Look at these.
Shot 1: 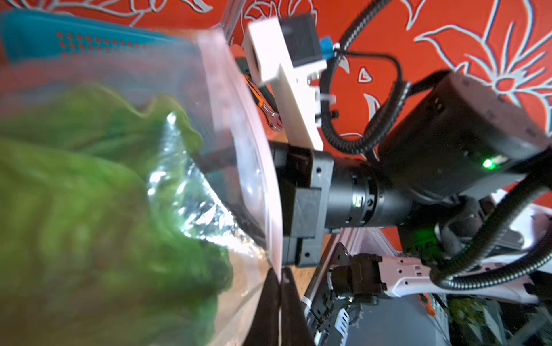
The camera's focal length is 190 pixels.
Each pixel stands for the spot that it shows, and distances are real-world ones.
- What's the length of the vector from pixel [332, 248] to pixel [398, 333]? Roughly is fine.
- 309 mm
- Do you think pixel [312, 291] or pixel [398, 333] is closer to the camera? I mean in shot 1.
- pixel [312, 291]
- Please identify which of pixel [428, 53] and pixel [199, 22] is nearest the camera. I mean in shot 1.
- pixel [428, 53]
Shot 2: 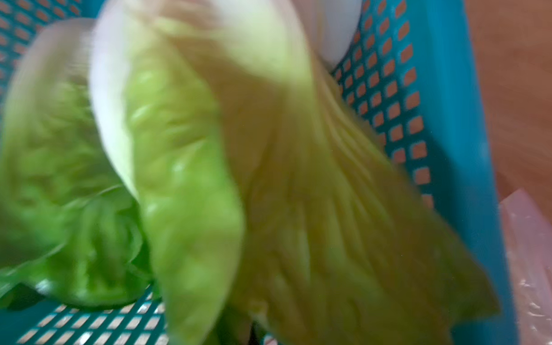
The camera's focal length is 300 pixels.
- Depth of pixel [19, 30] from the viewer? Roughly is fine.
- 178 mm
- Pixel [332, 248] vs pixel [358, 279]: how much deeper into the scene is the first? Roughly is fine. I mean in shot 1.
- 126 mm
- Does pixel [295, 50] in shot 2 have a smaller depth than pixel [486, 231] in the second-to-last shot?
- yes
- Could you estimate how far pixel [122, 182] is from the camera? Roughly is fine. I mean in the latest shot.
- 125 mm
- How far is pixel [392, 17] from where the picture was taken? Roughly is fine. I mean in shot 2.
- 162 mm
